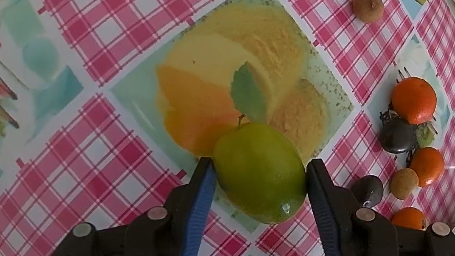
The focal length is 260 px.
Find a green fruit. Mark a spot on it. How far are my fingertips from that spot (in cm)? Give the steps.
Where the fingertips would meet: pixel (257, 163), depth ~ 13.1 cm
Green fruit: pixel (259, 167), depth ~ 10.5 cm
Ahead = object depth - fingertip depth = 10.5 - 13.1 = -2.6 cm
Right of the fingertips ~ 0.1 cm
Down from the fingertips ~ -0.5 cm
Straight-line distance = sqrt(ahead**2 + right**2 + down**2) = sqrt((-2.6)**2 + 0.1**2 + (-0.5)**2) = 2.6 cm
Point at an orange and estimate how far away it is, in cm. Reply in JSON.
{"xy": [414, 98], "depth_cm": 17.6}
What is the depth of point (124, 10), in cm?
12.3
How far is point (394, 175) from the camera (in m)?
0.190
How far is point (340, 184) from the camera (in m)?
0.171
